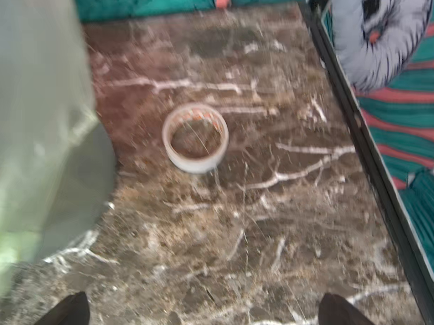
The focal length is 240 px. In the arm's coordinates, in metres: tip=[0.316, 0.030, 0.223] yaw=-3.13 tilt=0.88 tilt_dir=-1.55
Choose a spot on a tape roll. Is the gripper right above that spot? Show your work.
Tape roll: pixel (196, 139)
Going straight down, the gripper lands at: (202, 291)
Offset right in the image ≈ -0.007 m
Offset up in the image ≈ 0.192 m
Image right, in the arm's axes = (cos(yaw), sin(yaw)) = (cos(-3.13), sin(-3.13)) = (-1.000, -0.012)
Image up, in the arm's axes = (-sin(yaw), cos(yaw)) = (0.012, -1.000)
Move = offset right × image right + offset up × image up = -0.007 × (-1.000, -0.012) + 0.192 × (0.012, -1.000) = (0.009, -0.192) m
New position = tip + move = (0.316, 0.030) + (0.009, -0.192) = (0.325, -0.162) m
Length of the move = √(0.009² + (-0.192)²) = 0.192 m
Lined up (within 0.02 m)? 0.192 ≥ 0.02, so no
